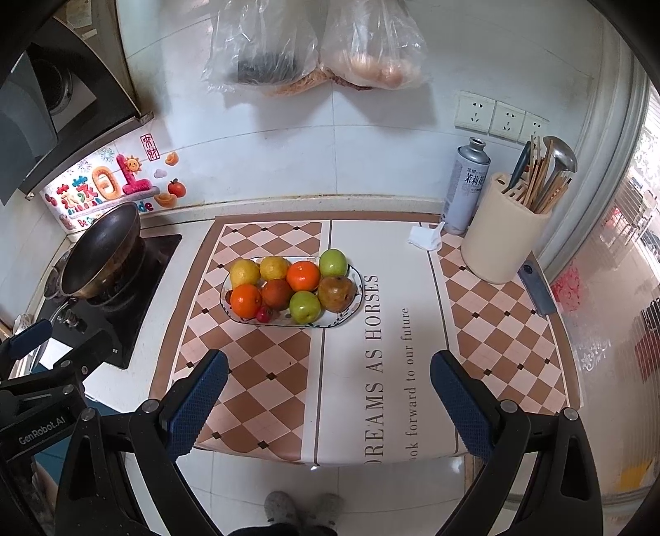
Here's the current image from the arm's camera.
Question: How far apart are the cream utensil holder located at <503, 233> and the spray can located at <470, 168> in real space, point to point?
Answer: around 6.0 in

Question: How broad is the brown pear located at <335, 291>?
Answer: around 2.5 in

